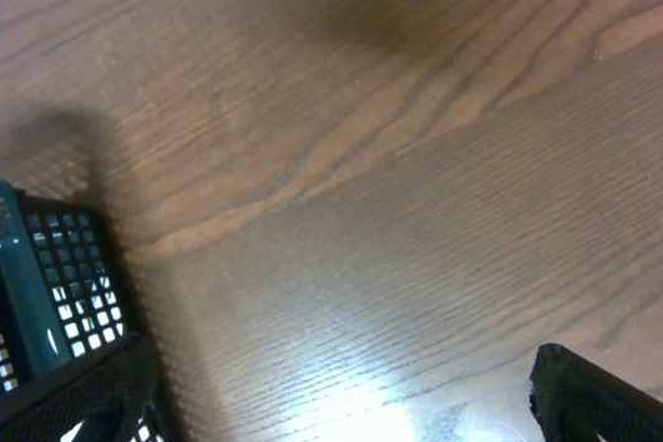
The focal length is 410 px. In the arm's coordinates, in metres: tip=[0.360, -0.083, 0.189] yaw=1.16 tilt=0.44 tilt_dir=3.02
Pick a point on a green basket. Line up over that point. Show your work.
Green basket: at (20, 286)
Going straight down, the gripper lands at: (378, 269)
Gap right in the image ~ -0.285 m
Gap up in the image ~ -0.019 m
Image right, in the arm's axes = (cos(yaw), sin(yaw)) = (cos(1.16), sin(1.16)) = (0.399, 0.917)
Image up, in the arm's axes = (-sin(yaw), cos(yaw)) = (-0.917, 0.399)
Move = gap right * image right + gap up * image up = -0.285 * (0.399, 0.917) + (-0.019) * (-0.917, 0.399) = (-0.096, -0.269) m
Target = tip + move = (0.360, -0.083) + (-0.096, -0.269) = (0.264, -0.352) m
Length of the move = sqrt((-0.096)**2 + (-0.269)**2) = 0.286 m
Lined up before moving (within 0.02 m)? 0.286 >= 0.02, so no
